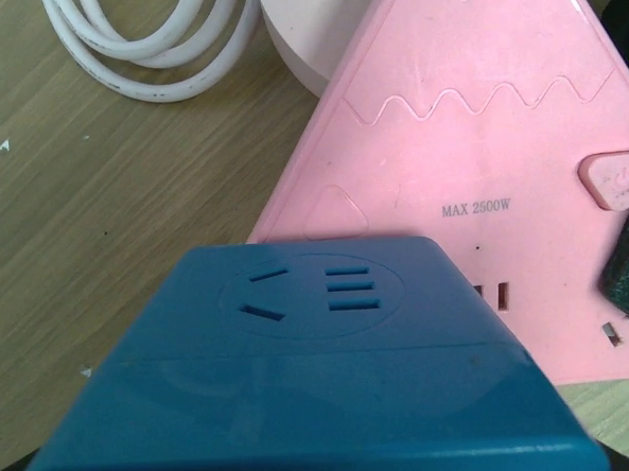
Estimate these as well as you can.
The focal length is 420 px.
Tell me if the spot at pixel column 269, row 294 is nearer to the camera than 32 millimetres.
no

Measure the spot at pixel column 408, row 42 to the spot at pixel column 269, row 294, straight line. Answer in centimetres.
About 5.9 centimetres apart.

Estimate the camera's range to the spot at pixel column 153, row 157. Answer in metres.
Roughly 0.182 metres.

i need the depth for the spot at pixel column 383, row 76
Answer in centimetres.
Looks like 8.8 centimetres.

